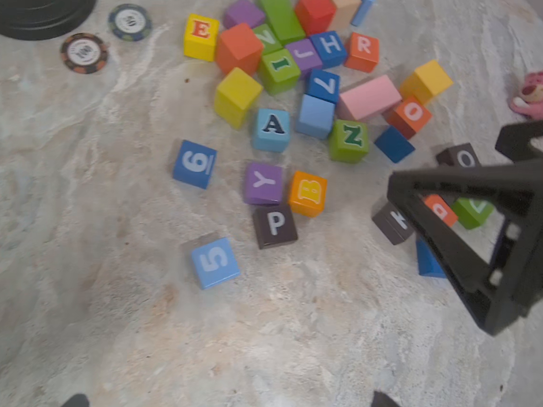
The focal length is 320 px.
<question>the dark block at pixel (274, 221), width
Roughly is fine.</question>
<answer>32 mm</answer>
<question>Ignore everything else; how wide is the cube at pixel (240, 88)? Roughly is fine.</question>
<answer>32 mm</answer>
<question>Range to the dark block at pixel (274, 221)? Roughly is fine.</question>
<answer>254 mm</answer>
